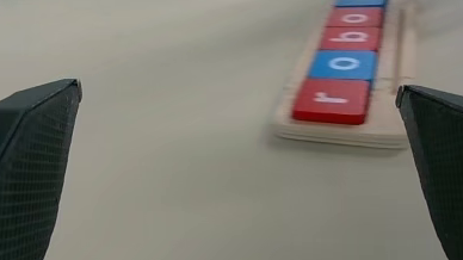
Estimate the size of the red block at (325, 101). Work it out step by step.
Actual span ≈ 3.1 cm
Endpoints: (296, 100), (368, 103)
Span in the image = √((368 − 296)² + (103 − 100)²) = 72 px
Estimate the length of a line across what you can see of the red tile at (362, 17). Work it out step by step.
Actual span ≈ 3.2 cm
Endpoints: (328, 17), (382, 17)
Span in the image = 382 − 328 = 54 px
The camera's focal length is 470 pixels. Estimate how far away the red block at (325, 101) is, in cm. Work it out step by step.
Distance from the camera = focal length × actual span / span in the image = 470 × 3.1 / 72 = 20.2 cm
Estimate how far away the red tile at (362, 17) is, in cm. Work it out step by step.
Distance from the camera = focal length × actual span / span in the image = 470 × 3.2 / 54 = 27.9 cm
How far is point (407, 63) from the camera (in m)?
0.232
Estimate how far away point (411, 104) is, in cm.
9.8
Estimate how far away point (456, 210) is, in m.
0.079
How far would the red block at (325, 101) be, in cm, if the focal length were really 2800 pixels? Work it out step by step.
Distance from the camera = focal length × actual span / span in the image = 2800 × 3.1 / 72 = 120.6 cm
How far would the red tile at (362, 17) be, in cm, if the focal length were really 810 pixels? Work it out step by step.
Distance from the camera = focal length × actual span / span in the image = 810 × 3.2 / 54 = 48.0 cm
